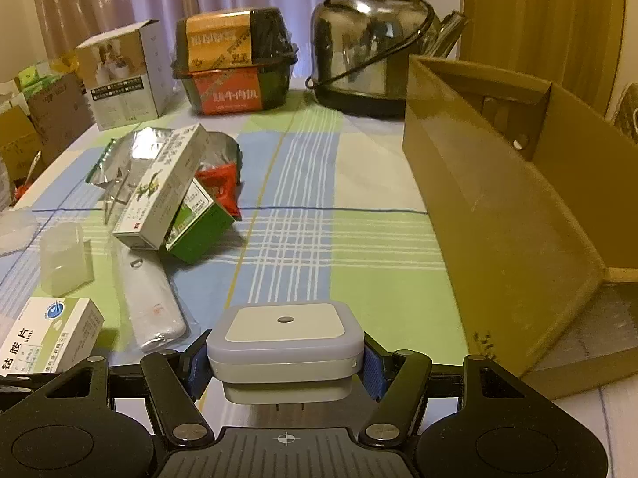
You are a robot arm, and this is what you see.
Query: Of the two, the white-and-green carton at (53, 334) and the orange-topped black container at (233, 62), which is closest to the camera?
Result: The white-and-green carton.
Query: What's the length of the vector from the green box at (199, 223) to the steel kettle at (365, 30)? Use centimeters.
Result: Around 36.6cm.
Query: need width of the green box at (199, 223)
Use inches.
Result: Around 2.2in.
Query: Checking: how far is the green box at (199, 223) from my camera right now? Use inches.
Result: Around 10.0in.
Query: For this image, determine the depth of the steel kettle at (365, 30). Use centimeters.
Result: Around 37.4cm.
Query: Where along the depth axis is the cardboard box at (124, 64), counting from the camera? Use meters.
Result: Around 0.439m.
